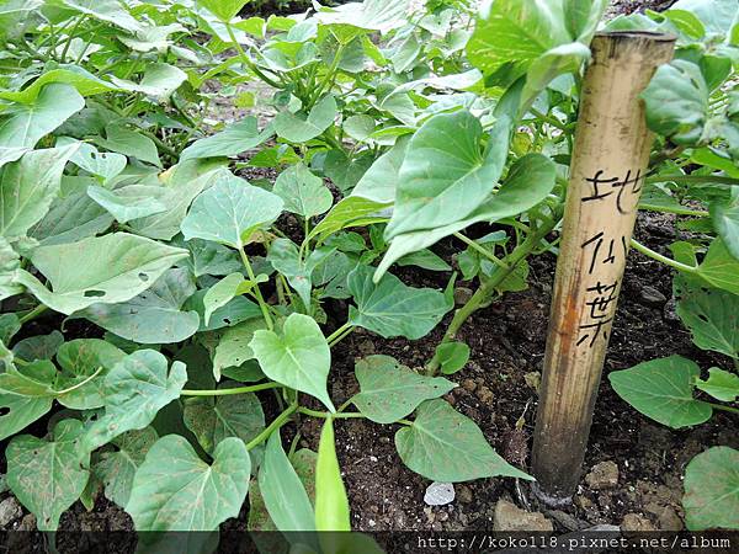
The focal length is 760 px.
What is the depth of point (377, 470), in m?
0.608
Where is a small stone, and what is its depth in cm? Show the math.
Pixel: (519, 518)
Opposite edges: (494, 513), (553, 526)
Span in the image = √((553 - 494)² + (526 - 513)²) = 60 px
True span ≈ 4.5 cm
Depth = focal length · true span / span in the image = 760 · 4.5 / 60 = 57.0 cm
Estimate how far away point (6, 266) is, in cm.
53.2
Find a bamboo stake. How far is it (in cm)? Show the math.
Pixel: (591, 250)
Opposite edges: (551, 501), (632, 32)
Span in the image = √((632 - 551)² + (501 - 32)²) = 476 px
True span ≈ 29.9 cm
Depth = focal length · true span / span in the image = 760 · 29.9 / 476 = 47.7 cm
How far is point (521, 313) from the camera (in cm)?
72.9
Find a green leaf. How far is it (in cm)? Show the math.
Pixel: (490, 211)
Opposite edges: (375, 275), (556, 169)
Span in the image = √((556 - 375)² + (275 - 169)²) = 210 px
True span ≈ 12.6 cm
Depth = focal length · true span / span in the image = 760 · 12.6 / 210 = 45.6 cm
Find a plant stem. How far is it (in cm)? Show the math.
Pixel: (230, 390)
Opposite edges: (180, 394), (282, 385)
Span in the image = √((282 - 180)² + (394 - 385)²) = 102 px
True span ≈ 7.5 cm
Depth = focal length · true span / span in the image = 760 · 7.5 / 102 = 55.9 cm
